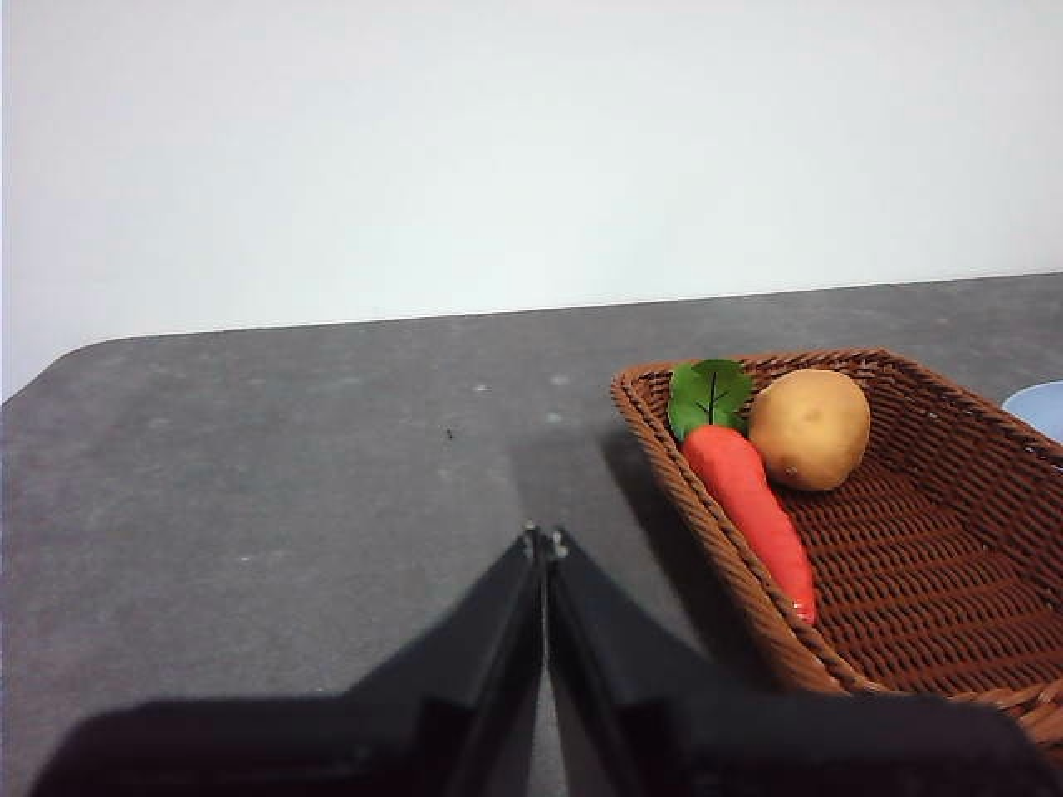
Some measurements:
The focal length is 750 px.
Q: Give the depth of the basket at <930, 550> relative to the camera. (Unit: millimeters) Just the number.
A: 368
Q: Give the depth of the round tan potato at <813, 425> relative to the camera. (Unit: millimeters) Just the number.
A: 393
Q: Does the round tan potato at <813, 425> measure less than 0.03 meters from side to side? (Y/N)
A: N
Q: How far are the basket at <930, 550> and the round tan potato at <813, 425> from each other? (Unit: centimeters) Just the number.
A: 8.0
